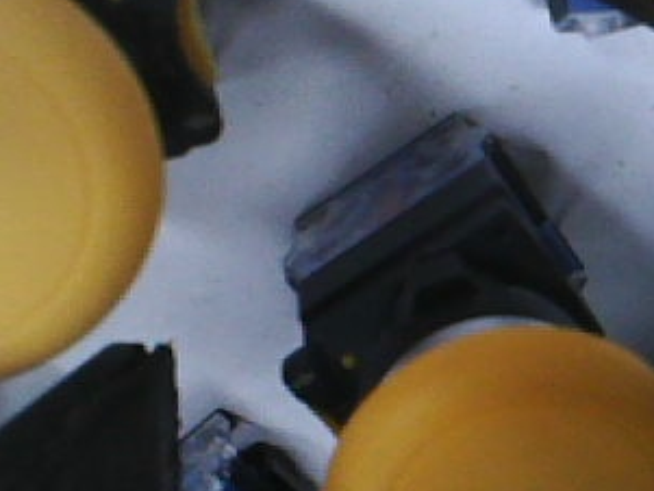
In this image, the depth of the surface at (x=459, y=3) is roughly 16 cm.
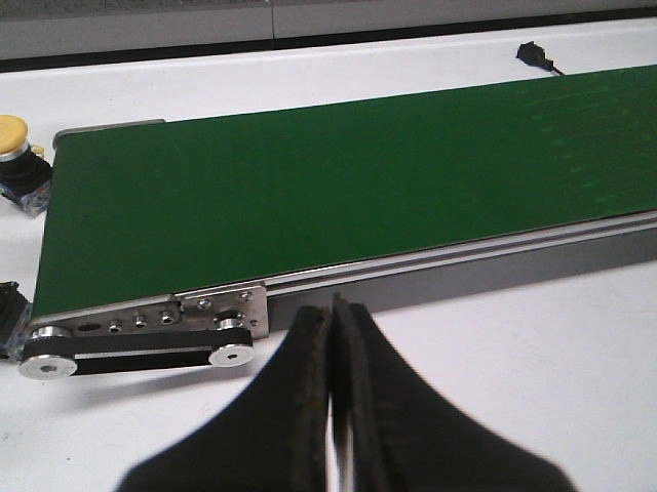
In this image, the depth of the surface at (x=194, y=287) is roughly 29 cm.
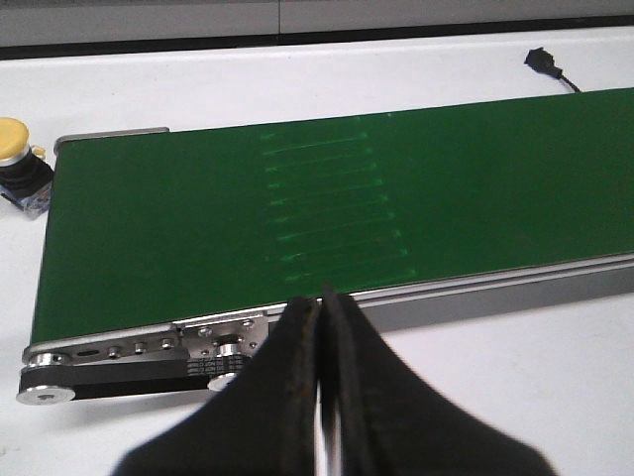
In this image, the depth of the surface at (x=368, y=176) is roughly 35 cm.
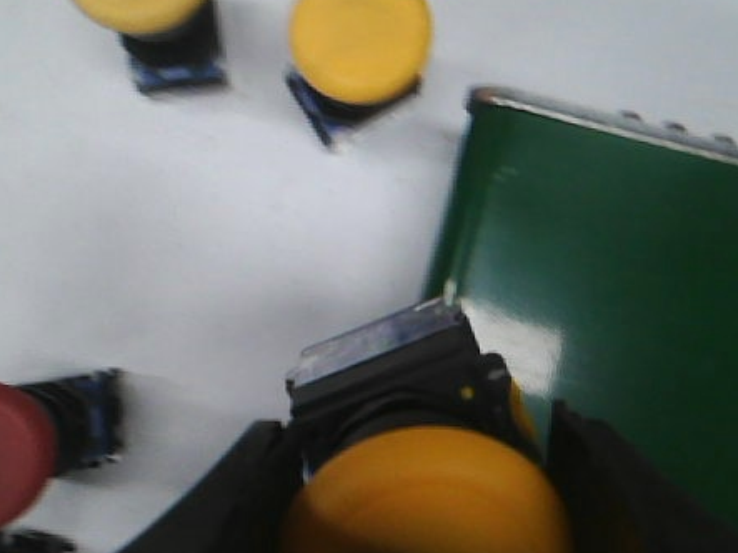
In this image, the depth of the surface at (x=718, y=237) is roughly 22 cm.
